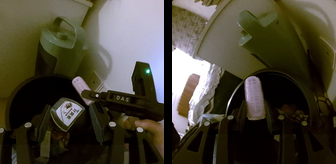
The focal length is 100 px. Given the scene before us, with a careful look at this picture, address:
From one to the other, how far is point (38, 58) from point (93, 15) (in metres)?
0.361

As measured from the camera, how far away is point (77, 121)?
0.105m

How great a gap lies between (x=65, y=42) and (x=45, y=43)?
71 mm

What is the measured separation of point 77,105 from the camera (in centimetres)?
11.8

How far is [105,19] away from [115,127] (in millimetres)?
462

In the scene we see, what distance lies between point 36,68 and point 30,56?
75mm

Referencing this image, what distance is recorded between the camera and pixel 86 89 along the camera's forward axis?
21.8 cm

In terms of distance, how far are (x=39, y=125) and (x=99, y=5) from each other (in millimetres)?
546

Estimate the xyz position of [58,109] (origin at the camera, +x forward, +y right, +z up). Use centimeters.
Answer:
(11.0, -2.8, -3.4)

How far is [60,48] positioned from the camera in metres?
0.281

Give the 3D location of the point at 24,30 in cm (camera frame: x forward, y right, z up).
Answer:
(32.0, -24.4, 22.7)

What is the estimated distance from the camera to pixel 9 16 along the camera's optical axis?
0.750ft

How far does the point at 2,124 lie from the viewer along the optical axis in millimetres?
441

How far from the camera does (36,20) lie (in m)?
0.315

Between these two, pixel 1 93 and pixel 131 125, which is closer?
pixel 131 125

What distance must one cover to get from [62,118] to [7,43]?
0.433 meters

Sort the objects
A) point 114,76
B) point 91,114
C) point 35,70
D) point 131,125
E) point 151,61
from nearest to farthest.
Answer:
point 91,114 → point 131,125 → point 151,61 → point 114,76 → point 35,70

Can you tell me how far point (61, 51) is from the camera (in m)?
0.288

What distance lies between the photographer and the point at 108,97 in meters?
0.150

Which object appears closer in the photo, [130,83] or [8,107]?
[8,107]

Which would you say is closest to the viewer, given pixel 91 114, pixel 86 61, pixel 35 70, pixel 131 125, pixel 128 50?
pixel 91 114

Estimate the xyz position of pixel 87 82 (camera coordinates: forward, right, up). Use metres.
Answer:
(0.525, 0.032, 0.000)

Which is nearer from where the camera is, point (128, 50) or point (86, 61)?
point (128, 50)
